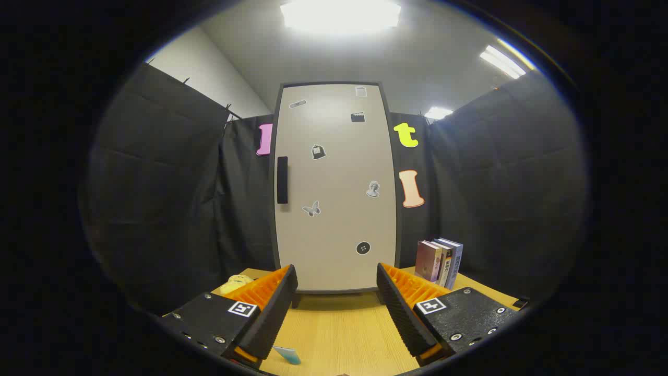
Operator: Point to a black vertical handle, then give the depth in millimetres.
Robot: (282, 179), 447 millimeters
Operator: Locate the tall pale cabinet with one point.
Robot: (336, 188)
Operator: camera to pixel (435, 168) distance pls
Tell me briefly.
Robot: The distance between the lens and pixel (435, 168) is 1208 millimeters.
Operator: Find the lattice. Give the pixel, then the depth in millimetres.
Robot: I can't find the lattice in this picture.
